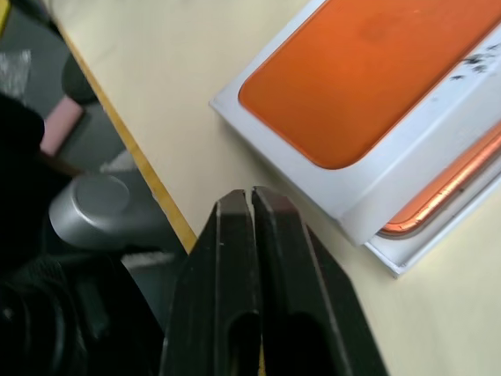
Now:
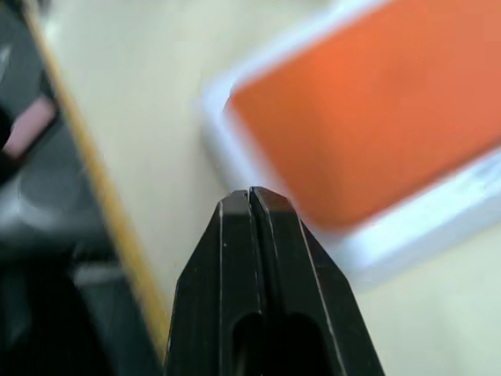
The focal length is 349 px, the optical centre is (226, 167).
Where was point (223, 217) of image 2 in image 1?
on the gripper
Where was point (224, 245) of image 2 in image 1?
on the gripper
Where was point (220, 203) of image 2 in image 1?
on the gripper
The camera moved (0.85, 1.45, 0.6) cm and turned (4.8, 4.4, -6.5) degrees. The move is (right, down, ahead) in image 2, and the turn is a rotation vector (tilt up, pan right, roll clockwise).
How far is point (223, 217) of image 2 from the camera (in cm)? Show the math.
In image 1: it moves with the camera, so can't triangulate
Depth by eye ≈ 7.5 cm
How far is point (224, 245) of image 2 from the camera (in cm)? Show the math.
In image 1: it moves with the camera, so can't triangulate
Depth by eye ≈ 6.7 cm
